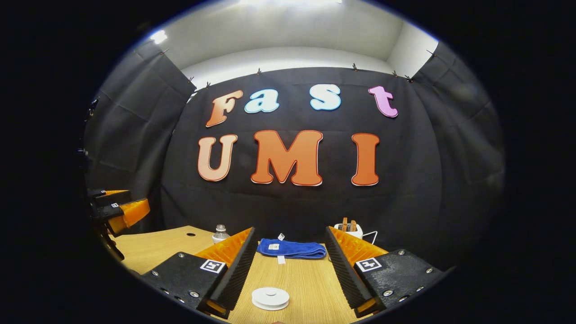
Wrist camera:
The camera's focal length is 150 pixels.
Q1. At what distance from the camera does the spot at (188, 218) appear, in cm?
A1. Roughly 72.8 cm from the viewpoint.

Q2. what depth is the spot at (260, 153) at
Give it in cm.
A2. It's about 74.8 cm away.

Q3. Let me know the depth of the spot at (283, 216). Give it in cm.
A3. I'd estimate 69.1 cm.

Q4. How much is the distance from the spot at (188, 218) to the spot at (283, 216), in cm?
A4. I'd say 65.0 cm.

